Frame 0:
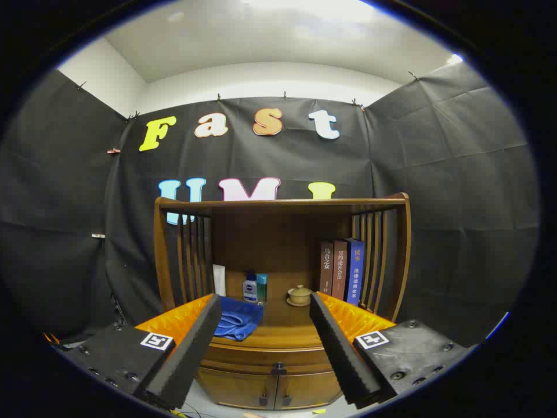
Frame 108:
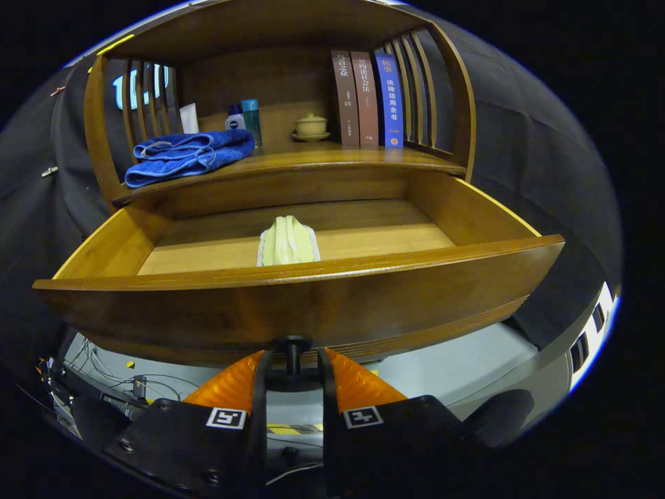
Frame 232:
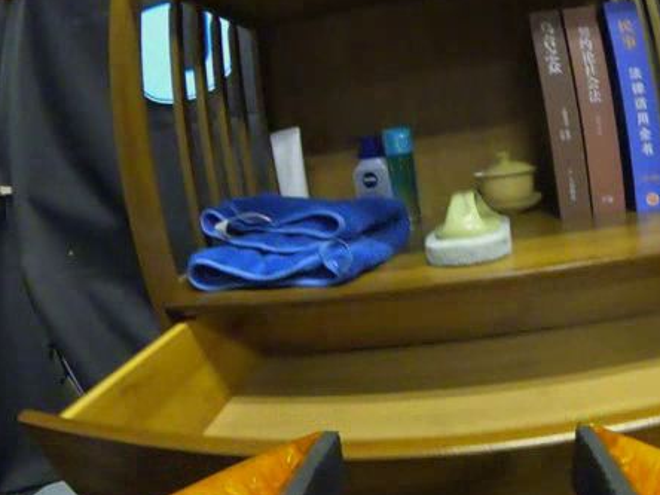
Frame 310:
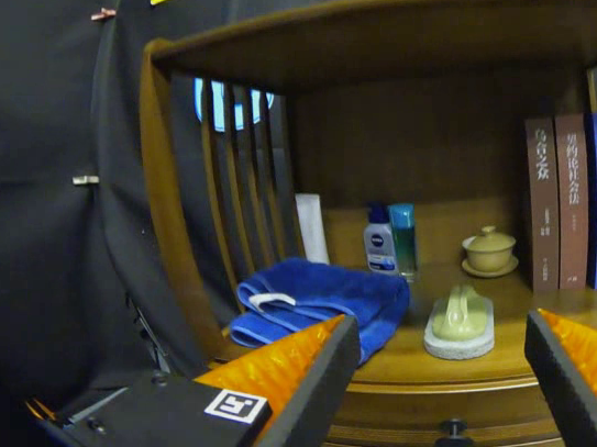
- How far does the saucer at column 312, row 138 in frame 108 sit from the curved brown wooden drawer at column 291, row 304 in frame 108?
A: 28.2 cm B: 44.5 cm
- B
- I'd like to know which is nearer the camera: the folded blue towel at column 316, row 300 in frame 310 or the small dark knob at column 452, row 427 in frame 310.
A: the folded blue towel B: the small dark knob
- B
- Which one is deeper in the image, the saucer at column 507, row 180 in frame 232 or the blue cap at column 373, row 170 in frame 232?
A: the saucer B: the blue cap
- B
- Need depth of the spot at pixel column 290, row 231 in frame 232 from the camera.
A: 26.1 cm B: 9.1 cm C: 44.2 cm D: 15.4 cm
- C
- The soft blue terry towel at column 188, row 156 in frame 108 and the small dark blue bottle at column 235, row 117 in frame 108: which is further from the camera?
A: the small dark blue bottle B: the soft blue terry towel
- A
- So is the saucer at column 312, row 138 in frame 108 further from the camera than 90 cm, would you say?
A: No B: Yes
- A
